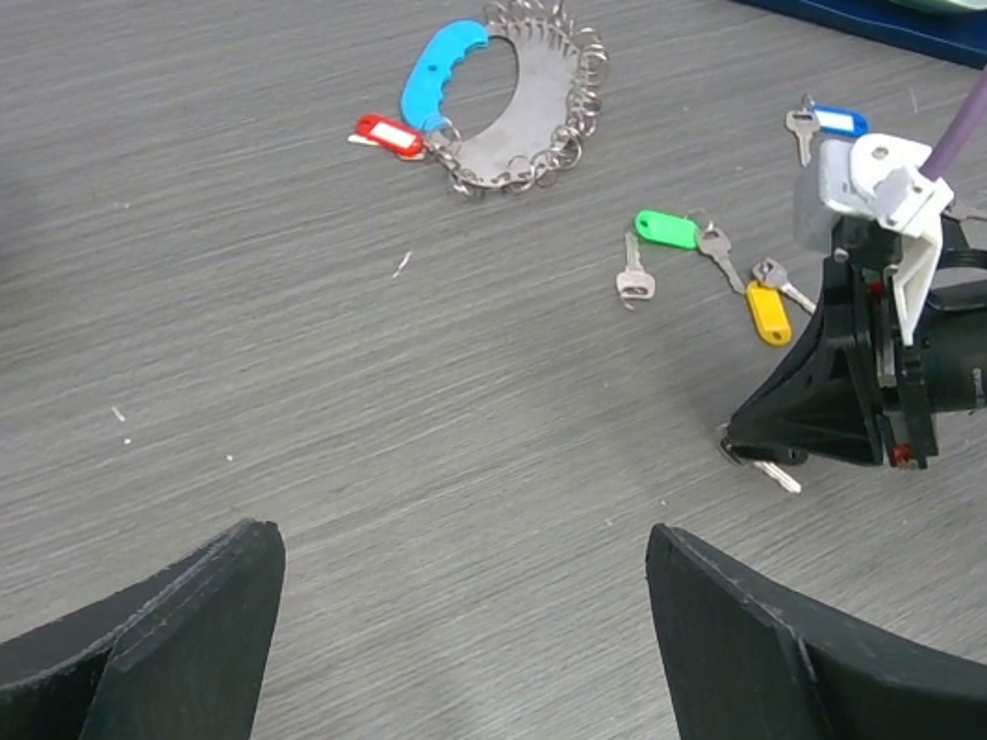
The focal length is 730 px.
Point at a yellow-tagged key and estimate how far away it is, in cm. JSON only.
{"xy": [769, 314], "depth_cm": 46.1}
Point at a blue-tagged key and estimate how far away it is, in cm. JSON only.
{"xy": [843, 123], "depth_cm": 54.0}
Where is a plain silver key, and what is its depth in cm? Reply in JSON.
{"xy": [711, 240], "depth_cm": 48.2}
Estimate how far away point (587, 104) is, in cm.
52.1
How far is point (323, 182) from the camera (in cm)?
47.1
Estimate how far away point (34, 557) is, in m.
0.361
